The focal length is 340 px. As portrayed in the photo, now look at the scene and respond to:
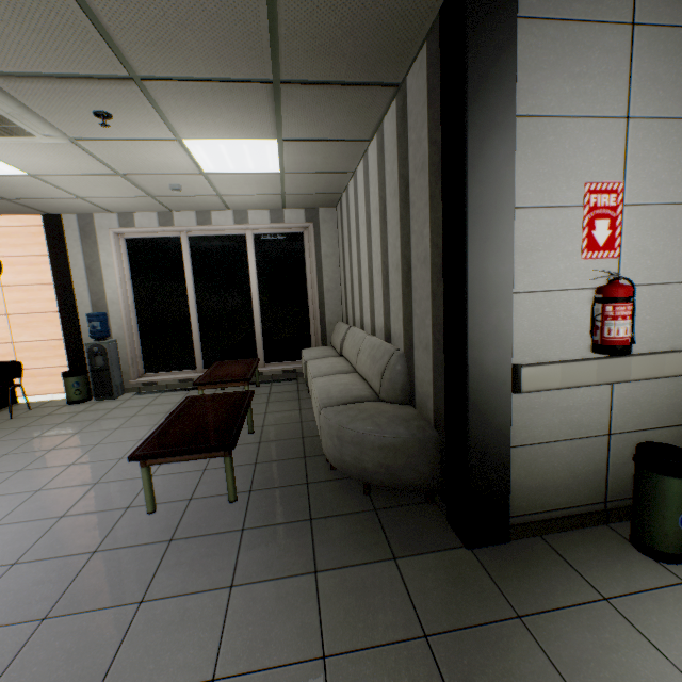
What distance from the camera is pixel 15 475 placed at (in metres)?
3.52

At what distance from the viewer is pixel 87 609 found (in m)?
1.93

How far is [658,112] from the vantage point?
6.61ft

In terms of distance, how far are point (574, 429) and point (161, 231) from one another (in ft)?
22.4

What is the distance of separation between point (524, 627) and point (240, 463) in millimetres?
2677

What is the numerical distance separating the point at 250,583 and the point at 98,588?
0.93 m

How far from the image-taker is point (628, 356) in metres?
2.15

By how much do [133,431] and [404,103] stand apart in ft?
16.0

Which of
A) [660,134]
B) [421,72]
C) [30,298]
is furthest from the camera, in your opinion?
[30,298]

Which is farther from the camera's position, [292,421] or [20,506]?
[292,421]

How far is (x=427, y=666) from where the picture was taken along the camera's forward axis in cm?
154

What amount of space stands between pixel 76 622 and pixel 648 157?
421 centimetres

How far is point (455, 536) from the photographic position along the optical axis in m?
2.32

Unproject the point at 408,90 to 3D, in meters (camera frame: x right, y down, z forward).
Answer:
(0.52, -1.93, 2.63)

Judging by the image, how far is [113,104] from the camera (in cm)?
277

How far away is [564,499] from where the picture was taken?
2291 mm

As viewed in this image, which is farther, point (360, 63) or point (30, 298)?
point (30, 298)

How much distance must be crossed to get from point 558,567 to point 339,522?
140 centimetres

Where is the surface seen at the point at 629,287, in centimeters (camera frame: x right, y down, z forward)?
(163, -30, 193)

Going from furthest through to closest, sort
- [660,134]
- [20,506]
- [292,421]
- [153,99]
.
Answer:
[292,421] → [20,506] → [153,99] → [660,134]

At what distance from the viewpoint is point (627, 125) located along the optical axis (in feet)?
6.56

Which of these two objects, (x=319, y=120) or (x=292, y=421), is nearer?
(x=319, y=120)

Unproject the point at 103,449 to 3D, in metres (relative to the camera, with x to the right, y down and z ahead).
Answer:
(-2.81, 1.28, 4.04)
